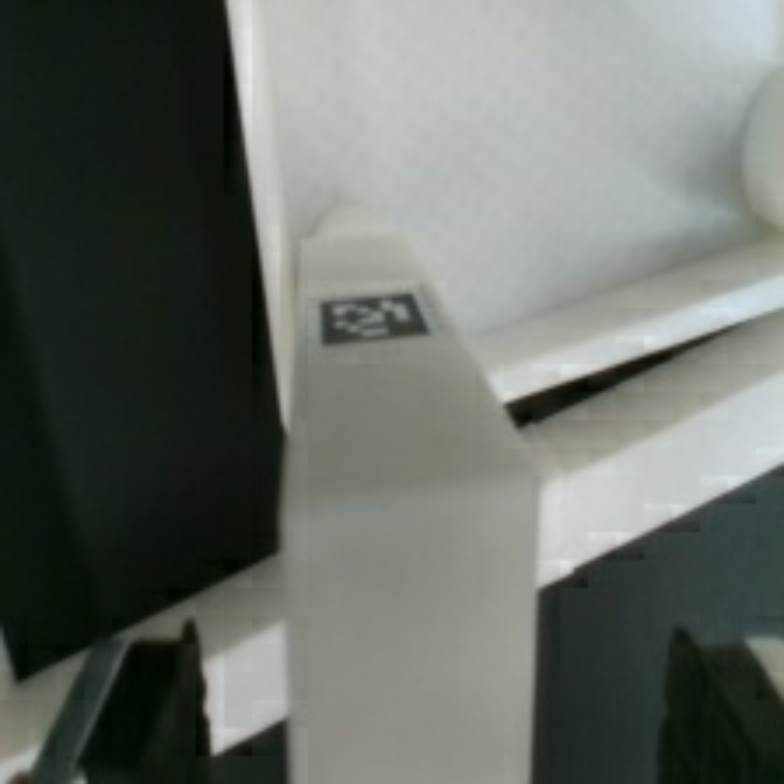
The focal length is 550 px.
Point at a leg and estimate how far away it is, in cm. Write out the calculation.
Pixel: (404, 526)
Edges: (306, 497), (537, 497)
Size in pixels = 537 − 306 = 231 px
Real size ≈ 2.8 cm
Depth = focal length × real size ÷ size in pixels = 550 × 2.8 ÷ 231 = 6.7 cm
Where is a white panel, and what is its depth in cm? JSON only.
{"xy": [526, 176], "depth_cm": 19.8}
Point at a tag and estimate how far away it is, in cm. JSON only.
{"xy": [372, 313], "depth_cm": 11.6}
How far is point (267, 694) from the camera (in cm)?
19.0
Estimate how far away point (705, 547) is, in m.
0.24
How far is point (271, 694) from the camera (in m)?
0.19
